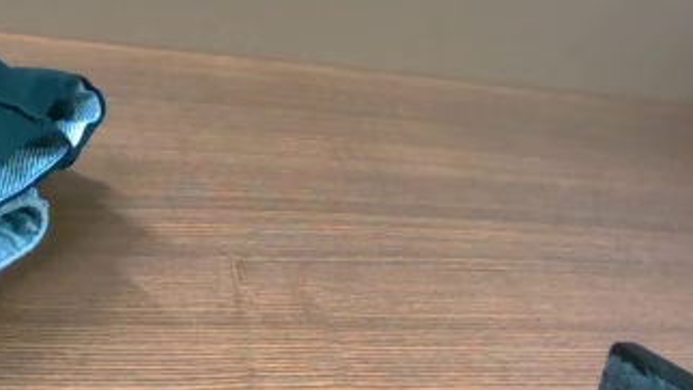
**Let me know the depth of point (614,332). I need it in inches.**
16.7 in

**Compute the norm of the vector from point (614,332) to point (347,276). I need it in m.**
0.155 m

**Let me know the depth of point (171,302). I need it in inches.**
13.7 in

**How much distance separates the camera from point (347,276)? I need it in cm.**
40.2 cm

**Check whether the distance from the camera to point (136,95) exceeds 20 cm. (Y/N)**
Y

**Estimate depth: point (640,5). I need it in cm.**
68.6 cm

